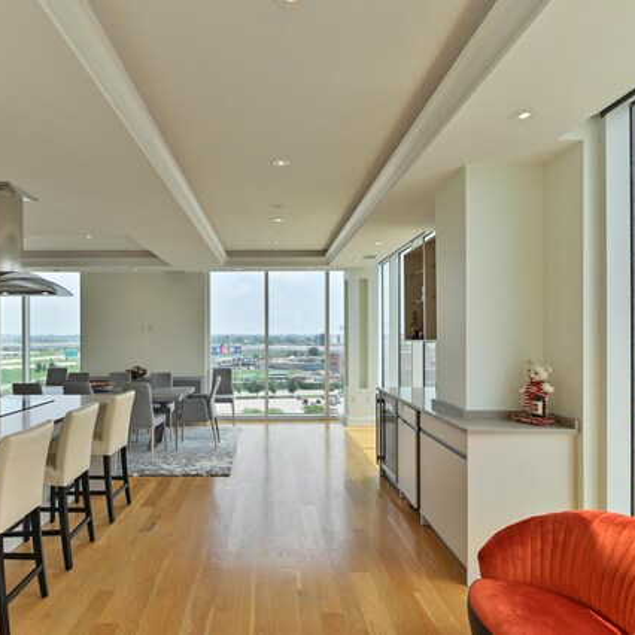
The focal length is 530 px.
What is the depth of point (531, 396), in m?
3.170
